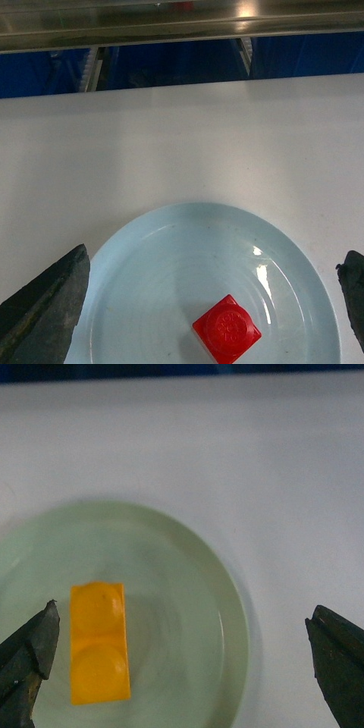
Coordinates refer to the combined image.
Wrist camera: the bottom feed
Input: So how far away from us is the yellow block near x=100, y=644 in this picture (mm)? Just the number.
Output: 145
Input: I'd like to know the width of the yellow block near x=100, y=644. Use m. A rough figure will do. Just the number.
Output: 0.03
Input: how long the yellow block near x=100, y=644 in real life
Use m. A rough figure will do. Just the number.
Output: 0.06
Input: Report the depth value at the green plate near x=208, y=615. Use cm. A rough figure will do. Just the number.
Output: 20
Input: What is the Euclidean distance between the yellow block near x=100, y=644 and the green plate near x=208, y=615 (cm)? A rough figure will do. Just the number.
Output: 8
